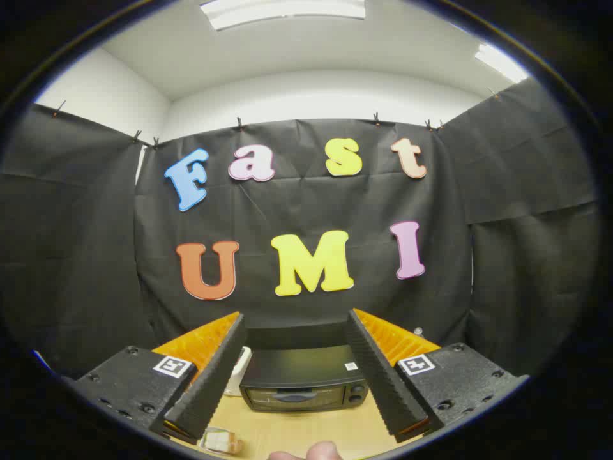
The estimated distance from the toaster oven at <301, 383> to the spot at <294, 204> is 84.3cm.
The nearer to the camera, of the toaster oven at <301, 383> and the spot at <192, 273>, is the toaster oven at <301, 383>.
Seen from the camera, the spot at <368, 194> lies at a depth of 102.0cm.
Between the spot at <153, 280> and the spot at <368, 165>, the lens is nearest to the spot at <153, 280>.
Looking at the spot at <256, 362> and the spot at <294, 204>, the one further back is the spot at <294, 204>.
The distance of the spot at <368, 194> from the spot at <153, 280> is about 120.3cm.
